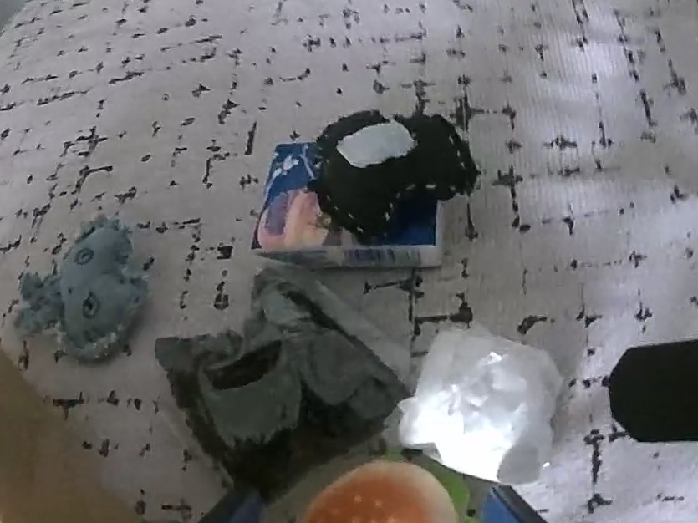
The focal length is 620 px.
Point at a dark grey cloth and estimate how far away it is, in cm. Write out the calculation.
Position in the image: (275, 391)
Edges: (194, 435), (347, 334)
Size in pixels = √((347 − 194)² + (435 − 334)²) = 183 px
True size ≈ 6.1 cm
Distance = focal length × true size ÷ size in pixels = 620 × 6.1 ÷ 183 = 20.7 cm
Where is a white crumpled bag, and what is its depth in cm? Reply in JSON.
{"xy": [484, 403], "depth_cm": 16.6}
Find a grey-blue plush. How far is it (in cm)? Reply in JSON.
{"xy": [91, 295], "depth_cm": 24.0}
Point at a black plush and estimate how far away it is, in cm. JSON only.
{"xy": [396, 178], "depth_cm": 20.4}
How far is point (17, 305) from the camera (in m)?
0.27
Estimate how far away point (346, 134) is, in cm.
22.2
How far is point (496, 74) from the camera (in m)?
0.26
